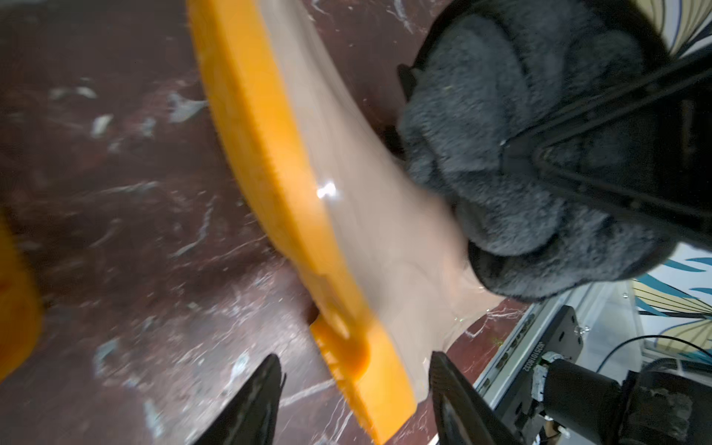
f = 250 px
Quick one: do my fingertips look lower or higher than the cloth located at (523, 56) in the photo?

lower

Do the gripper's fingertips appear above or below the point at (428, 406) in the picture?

above

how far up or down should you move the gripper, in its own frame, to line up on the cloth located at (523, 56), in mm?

up: 98 millimetres

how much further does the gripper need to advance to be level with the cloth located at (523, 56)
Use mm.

47 millimetres

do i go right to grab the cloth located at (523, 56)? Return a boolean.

true

